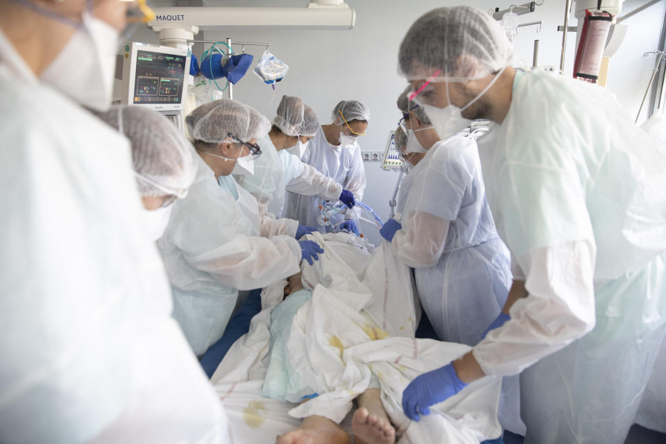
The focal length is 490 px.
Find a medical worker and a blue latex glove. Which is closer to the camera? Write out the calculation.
Medical worker: at (466, 231), depth ≈ 162.0 cm
Blue latex glove: at (430, 391), depth ≈ 124.5 cm
Compare the depths: 124.5 < 162.0
Answer: blue latex glove
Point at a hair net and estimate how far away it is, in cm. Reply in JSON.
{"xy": [454, 45], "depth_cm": 113.9}
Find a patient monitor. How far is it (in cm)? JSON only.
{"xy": [156, 79], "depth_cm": 206.5}
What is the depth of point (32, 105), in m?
0.736
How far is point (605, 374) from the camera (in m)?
1.309
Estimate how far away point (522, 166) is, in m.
1.102
